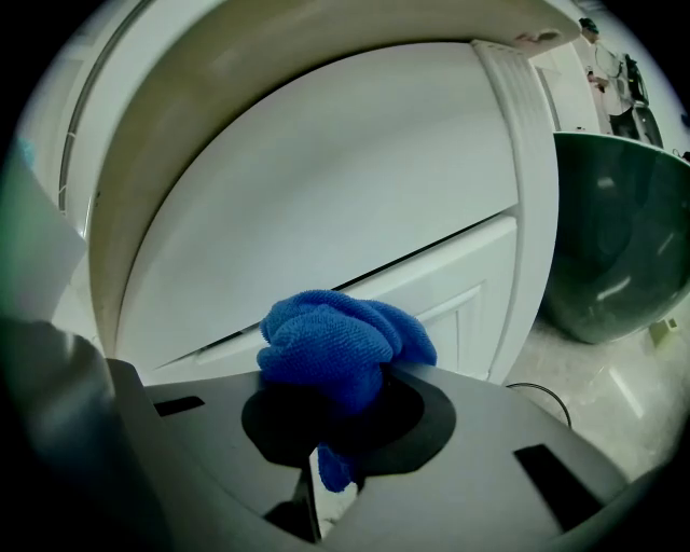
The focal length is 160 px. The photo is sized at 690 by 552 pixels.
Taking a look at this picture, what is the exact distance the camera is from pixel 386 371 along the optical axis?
76 mm

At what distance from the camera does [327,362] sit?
6.4cm

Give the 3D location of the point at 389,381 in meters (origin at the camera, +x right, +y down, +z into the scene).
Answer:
(0.021, 0.056, 0.073)

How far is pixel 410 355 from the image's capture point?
0.287 feet

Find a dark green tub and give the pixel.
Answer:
(616, 237)

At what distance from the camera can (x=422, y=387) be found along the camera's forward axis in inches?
2.38

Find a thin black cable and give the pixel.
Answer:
(549, 391)

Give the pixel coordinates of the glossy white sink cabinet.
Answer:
[356,184]

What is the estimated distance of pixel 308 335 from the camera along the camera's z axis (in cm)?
6.3

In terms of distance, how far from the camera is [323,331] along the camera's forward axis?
6.5cm

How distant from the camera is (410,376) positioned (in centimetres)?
6.9

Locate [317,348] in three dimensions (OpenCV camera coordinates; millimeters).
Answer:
(-13, 32, 63)

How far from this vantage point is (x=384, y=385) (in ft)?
0.240
